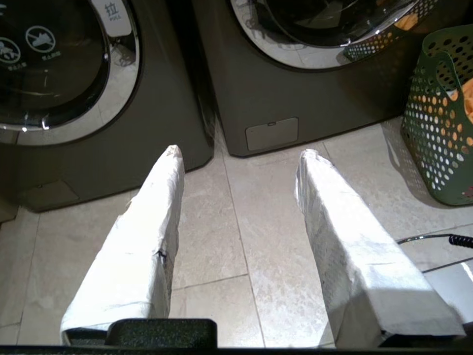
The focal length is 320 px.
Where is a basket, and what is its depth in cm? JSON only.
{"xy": [470, 165], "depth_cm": 69.3}
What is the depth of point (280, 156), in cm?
105.7
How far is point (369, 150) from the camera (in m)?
1.00
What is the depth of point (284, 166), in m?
1.03
